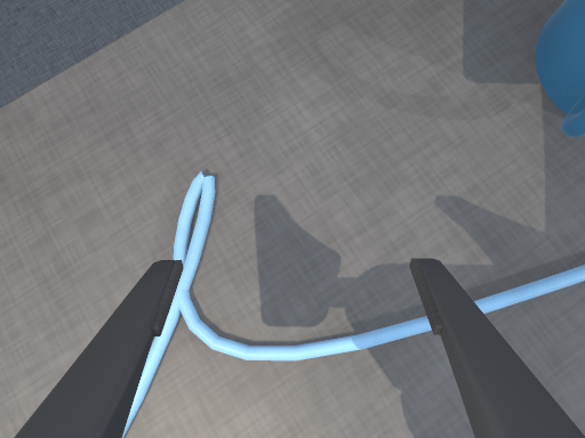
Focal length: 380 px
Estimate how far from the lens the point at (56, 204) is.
Around 21.1 cm.
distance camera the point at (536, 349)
18.4 cm from the camera.
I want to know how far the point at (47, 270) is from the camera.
That's 20.4 cm.
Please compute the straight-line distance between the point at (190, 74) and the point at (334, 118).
Just about 8.9 cm.
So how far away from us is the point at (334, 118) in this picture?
21.4 cm or so.
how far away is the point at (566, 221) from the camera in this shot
It's 19.6 cm away.
